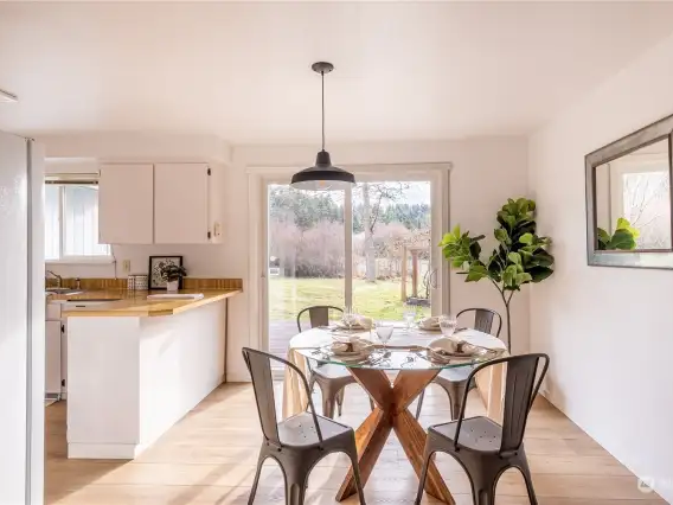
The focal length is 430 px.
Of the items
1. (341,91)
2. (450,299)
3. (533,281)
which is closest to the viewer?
(341,91)

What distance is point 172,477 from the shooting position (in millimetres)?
2474

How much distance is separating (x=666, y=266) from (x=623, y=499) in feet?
3.94

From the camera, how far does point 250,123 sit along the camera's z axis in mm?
3557

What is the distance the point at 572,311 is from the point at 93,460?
3.37 metres

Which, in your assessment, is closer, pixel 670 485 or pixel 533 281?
pixel 670 485

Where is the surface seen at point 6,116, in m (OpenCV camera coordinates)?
(-2.56, -1.06, 3.44)

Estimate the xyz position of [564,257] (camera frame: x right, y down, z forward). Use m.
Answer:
(1.74, 0.04, 3.28)

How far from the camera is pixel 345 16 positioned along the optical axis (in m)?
1.94

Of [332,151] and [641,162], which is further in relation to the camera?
[332,151]

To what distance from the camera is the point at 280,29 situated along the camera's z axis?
205cm

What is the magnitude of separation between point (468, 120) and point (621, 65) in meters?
1.19

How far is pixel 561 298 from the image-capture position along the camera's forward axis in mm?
3358

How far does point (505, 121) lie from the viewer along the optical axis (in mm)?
3531

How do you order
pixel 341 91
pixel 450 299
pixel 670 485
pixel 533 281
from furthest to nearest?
pixel 450 299 → pixel 533 281 → pixel 341 91 → pixel 670 485

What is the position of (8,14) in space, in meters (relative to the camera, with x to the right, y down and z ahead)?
(-1.44, -1.05, 1.95)

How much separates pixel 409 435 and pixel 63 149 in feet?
12.4

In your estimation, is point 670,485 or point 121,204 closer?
point 670,485

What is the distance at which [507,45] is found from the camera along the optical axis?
2.18 m

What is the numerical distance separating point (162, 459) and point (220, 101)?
2346 mm

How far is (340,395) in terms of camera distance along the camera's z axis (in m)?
3.14

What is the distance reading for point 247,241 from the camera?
428cm

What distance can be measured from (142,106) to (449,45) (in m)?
2.18
